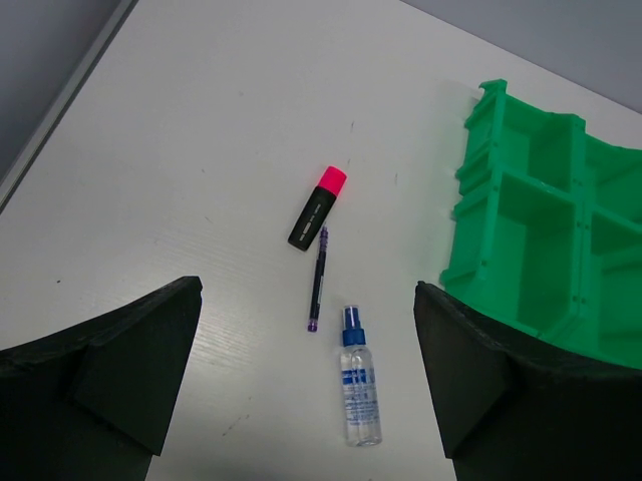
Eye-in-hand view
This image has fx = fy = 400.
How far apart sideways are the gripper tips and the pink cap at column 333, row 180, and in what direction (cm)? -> Right: 1.8 cm.
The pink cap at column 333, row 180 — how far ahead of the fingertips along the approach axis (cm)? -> 25.5 cm.
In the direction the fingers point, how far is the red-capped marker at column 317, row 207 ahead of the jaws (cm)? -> 22.2 cm.
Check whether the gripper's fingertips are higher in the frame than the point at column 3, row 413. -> Yes.
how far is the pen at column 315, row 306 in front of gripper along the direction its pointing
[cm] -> 12.6 cm.
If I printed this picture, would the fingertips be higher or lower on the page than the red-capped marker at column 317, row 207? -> Lower.
